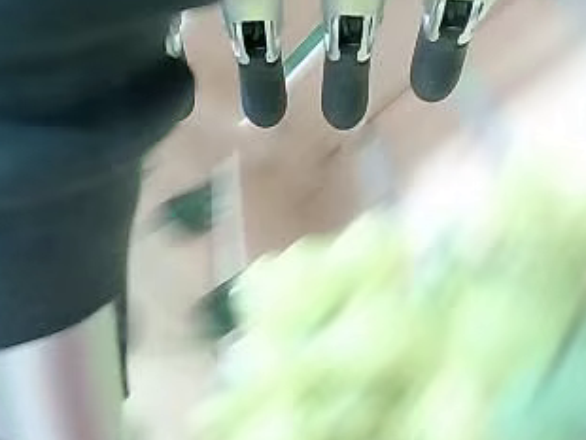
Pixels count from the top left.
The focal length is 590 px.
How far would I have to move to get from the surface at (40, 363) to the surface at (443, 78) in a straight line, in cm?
13.3 centimeters.
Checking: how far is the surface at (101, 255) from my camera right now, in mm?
70 millimeters.
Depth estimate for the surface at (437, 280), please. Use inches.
7.5 inches.
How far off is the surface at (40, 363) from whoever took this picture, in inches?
2.9 inches.
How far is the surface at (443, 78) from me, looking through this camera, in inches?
6.7 inches.
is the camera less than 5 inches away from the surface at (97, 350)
Yes.
